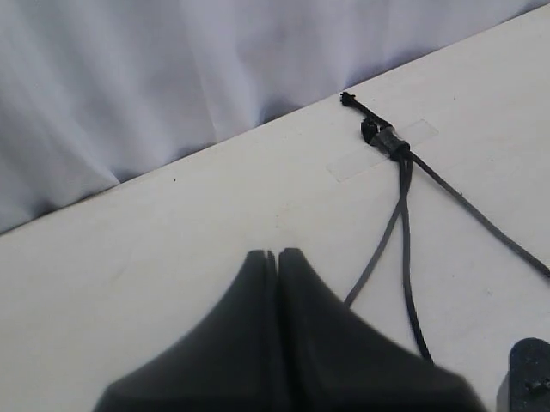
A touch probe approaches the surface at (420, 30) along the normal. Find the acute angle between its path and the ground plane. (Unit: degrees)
2°
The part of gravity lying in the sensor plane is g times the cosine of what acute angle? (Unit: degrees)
54°
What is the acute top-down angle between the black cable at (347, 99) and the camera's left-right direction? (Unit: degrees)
59°
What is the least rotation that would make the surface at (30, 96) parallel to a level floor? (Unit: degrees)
88°
